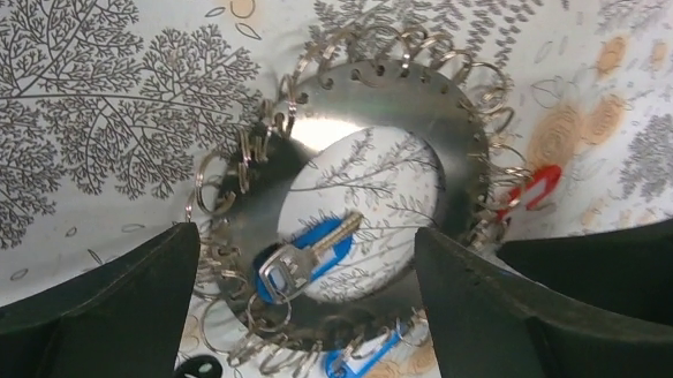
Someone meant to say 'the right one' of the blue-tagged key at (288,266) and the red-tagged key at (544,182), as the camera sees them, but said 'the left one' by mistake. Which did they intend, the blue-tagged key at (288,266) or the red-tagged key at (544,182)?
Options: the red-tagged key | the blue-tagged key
the red-tagged key
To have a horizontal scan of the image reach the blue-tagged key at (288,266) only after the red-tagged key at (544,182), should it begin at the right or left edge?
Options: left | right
right
